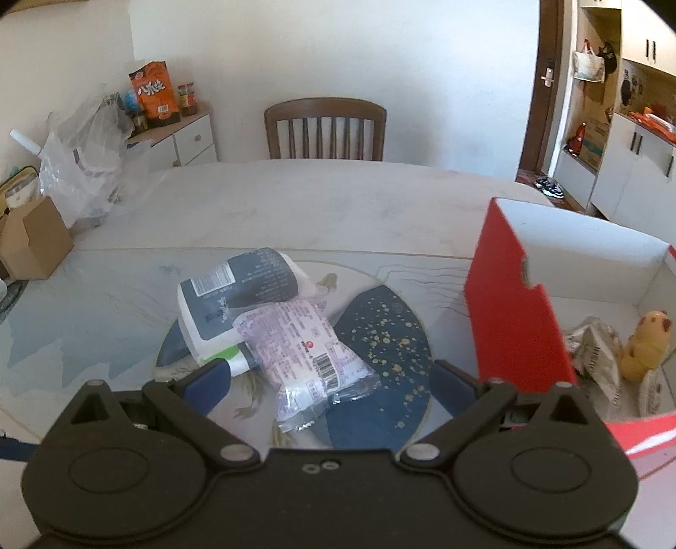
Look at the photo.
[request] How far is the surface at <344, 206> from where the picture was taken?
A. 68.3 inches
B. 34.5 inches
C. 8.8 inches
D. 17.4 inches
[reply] D. 17.4 inches
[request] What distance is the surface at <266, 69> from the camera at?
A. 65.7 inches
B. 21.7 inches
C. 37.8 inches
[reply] C. 37.8 inches
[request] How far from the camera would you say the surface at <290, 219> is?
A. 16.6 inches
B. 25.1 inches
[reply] A. 16.6 inches
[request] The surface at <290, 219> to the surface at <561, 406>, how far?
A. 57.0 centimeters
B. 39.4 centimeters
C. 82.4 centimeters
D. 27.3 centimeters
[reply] B. 39.4 centimeters
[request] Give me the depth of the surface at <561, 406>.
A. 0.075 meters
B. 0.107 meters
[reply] A. 0.075 meters
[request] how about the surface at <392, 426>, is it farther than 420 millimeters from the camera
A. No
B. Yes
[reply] A. No
